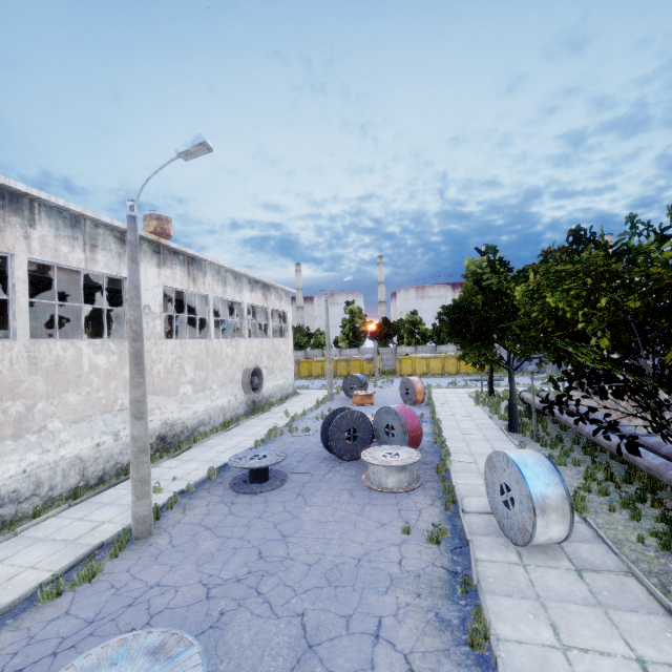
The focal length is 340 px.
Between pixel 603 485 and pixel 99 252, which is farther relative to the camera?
pixel 99 252

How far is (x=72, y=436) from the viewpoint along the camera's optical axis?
11633mm

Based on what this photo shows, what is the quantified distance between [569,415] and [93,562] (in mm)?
10363

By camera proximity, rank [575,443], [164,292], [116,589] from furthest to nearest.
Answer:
[164,292]
[575,443]
[116,589]

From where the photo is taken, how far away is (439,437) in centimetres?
1538

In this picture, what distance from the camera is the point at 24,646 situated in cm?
572

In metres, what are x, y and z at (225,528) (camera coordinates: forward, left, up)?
(9.14, 3.01, -5.24)

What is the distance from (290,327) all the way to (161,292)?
16.6 metres

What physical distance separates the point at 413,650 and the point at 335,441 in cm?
832

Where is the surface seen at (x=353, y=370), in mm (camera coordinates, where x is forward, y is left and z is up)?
(45188, -2330, -4589)

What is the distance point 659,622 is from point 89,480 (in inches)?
620

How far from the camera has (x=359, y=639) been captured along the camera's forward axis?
556 cm

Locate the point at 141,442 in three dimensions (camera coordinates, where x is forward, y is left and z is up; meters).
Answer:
(8.86, 5.14, -2.81)

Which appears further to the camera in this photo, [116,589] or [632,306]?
[116,589]

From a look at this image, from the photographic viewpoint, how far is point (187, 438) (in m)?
17.3

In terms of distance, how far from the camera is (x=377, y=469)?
1124 centimetres

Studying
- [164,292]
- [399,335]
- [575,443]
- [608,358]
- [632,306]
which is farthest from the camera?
[399,335]

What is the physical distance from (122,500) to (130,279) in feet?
24.5

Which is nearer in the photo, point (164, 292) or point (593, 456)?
point (593, 456)

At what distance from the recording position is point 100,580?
24.0 ft

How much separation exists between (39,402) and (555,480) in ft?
48.1

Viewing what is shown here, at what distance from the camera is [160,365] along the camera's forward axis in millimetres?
15703

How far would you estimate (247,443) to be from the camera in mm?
16969
